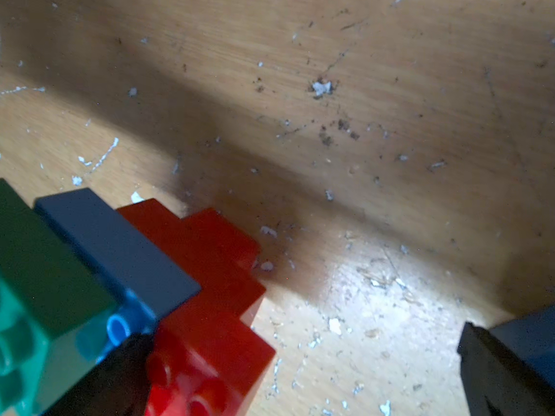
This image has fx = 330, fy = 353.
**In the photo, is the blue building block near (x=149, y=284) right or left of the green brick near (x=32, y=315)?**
right

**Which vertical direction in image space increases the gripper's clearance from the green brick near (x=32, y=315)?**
down

